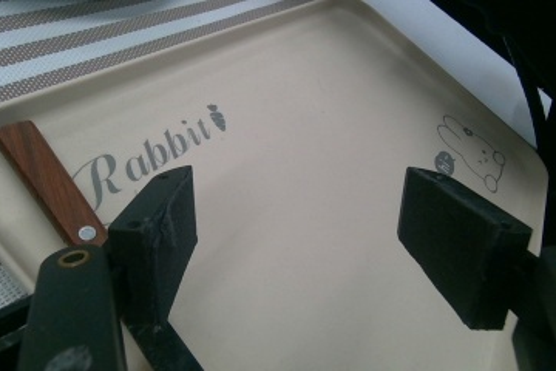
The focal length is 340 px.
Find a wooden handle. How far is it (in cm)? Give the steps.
Location: (45, 181)
Edges: (36, 195), (67, 173)
Size in the image = √((67 - 36)² + (195 - 173)²) = 38 px
Physical size ≈ 1.4 cm
Depth = focal length · physical size / size in the image = 340 · 1.4 / 38 = 12.5 cm
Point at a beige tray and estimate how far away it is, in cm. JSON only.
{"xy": [308, 116], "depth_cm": 23.6}
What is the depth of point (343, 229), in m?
0.20
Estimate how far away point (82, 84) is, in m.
0.17
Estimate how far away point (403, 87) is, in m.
0.31
